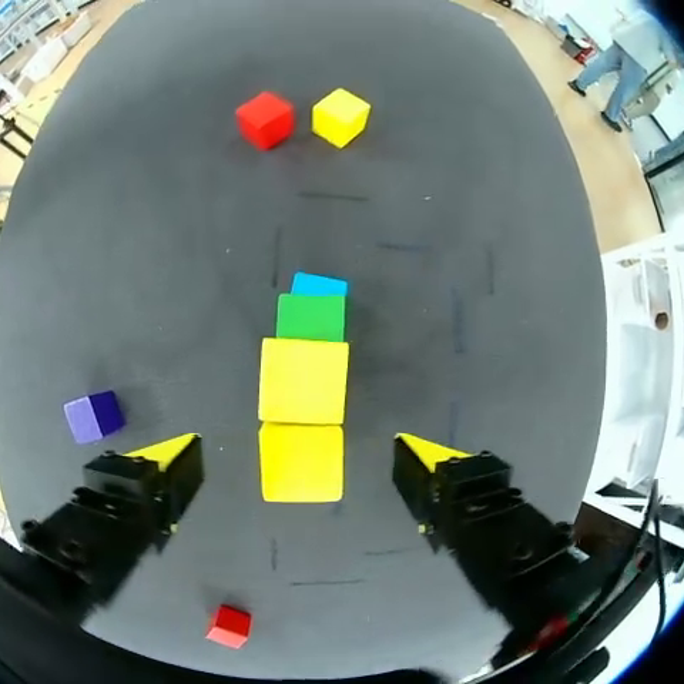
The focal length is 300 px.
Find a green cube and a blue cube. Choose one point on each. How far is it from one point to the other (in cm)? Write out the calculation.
Green cube: at (312, 318), depth: about 13.4 cm
Blue cube: at (321, 285), depth: about 16.3 cm
Difference in the image plane: about 2.0 cm
Depth difference = 16.3 - 13.4 = 2.9 cm
Total distance = sqrt(difference in the image plane^2 + depth difference^2) = sqrt(2.0^2 + 2.9^2) = 3.5 cm
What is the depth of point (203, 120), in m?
0.198
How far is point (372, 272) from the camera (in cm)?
19.6
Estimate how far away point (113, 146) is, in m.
0.196
